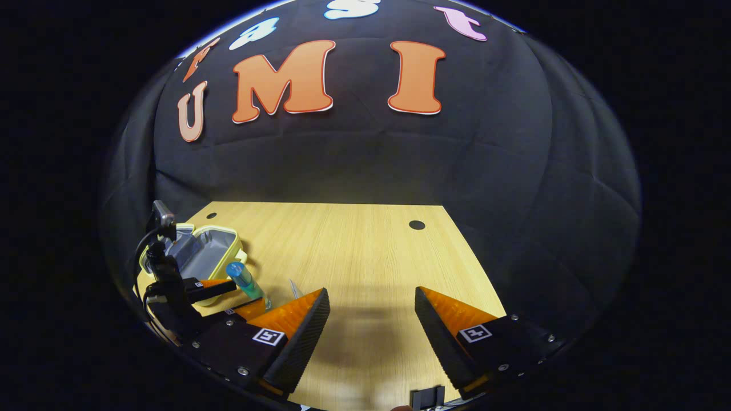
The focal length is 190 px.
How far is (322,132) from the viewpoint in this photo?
486 mm

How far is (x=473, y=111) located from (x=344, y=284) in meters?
0.642

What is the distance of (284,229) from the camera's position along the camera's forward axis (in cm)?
52.9

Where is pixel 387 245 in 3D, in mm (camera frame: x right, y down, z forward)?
(56, 104, 474)

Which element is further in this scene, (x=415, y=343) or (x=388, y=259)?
(x=388, y=259)

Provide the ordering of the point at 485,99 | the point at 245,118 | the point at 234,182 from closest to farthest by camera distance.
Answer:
the point at 485,99 → the point at 245,118 → the point at 234,182

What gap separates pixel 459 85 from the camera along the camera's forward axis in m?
0.364

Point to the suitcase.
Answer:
[200, 254]

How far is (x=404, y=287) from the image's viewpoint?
352 mm

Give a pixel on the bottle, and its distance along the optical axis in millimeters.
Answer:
(244, 279), 236 millimeters

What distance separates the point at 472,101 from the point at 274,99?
0.593 meters

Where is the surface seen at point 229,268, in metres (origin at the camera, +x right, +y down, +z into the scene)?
(-0.227, 0.108, 0.229)

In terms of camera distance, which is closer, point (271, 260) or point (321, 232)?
point (271, 260)

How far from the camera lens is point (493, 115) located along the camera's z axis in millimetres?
402

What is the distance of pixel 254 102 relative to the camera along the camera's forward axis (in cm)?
39.7

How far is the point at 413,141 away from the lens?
50.1 cm

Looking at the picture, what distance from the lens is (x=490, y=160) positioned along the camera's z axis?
1.646ft

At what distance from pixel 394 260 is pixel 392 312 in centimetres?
15.4

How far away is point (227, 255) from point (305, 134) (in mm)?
433
